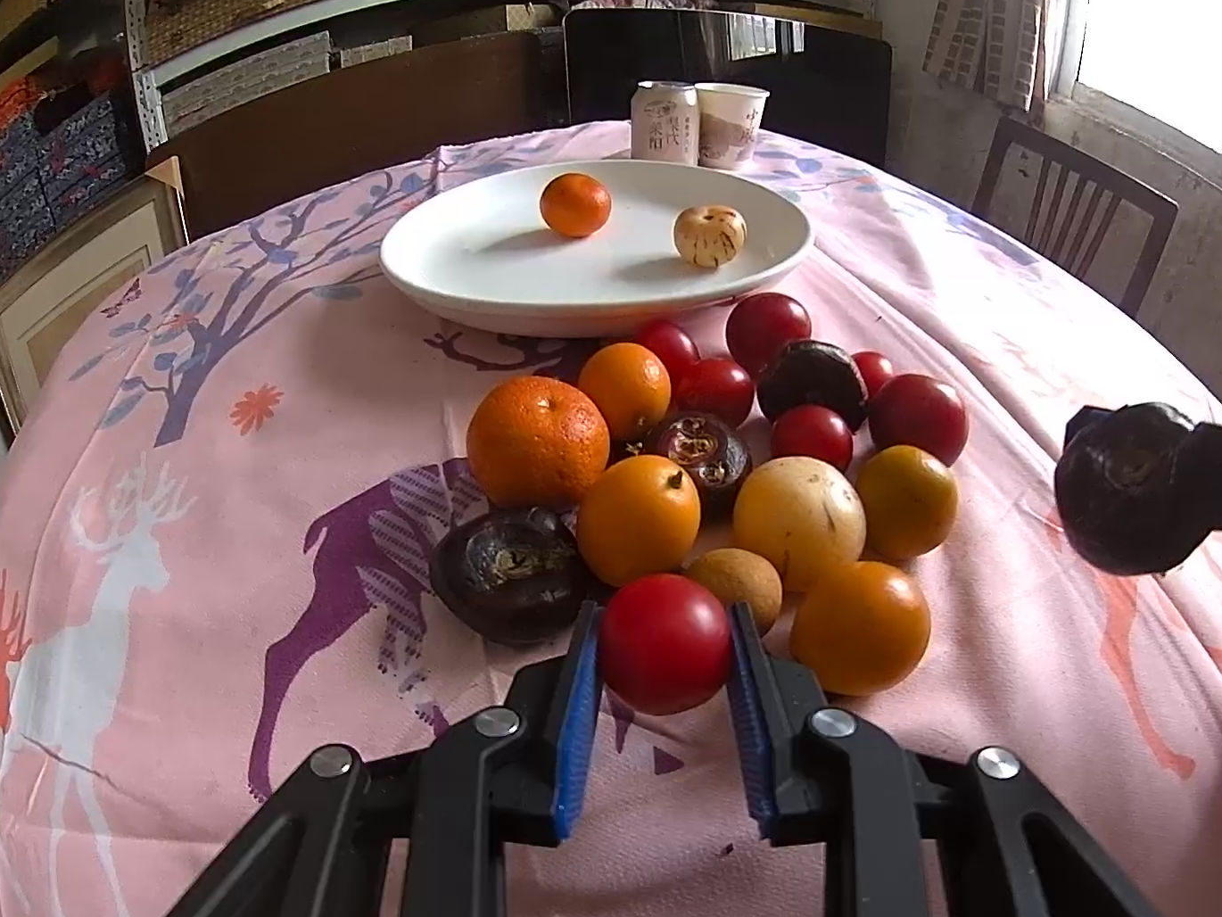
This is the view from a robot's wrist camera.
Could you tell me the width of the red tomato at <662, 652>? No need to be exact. about 27 mm
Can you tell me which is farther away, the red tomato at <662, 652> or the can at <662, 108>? the can
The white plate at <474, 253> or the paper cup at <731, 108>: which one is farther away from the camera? the paper cup
